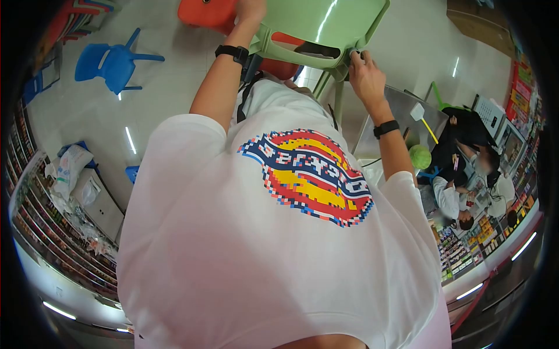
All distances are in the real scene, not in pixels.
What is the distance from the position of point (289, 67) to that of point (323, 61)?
314 mm

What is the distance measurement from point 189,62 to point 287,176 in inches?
51.19

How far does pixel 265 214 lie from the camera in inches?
7.17

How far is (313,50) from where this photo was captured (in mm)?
472

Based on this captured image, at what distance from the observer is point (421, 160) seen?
0.910 meters

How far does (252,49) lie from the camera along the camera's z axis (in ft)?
1.318

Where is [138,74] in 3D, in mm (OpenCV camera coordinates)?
(-1224, -855, 1027)

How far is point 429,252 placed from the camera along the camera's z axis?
18.0cm

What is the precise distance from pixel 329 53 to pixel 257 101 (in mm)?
286

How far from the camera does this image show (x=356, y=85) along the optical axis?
38.8cm

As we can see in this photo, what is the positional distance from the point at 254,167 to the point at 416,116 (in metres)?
1.186

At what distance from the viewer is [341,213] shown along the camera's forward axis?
0.722 ft

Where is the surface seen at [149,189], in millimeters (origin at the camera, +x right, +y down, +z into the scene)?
(-158, 22, 176)

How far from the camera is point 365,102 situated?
0.392 m

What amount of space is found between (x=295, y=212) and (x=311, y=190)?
40 millimetres

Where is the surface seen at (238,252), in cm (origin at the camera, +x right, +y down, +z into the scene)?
(-3.6, 7.3, 14.7)

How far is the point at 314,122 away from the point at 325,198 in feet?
0.591

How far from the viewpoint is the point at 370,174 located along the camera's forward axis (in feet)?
3.695
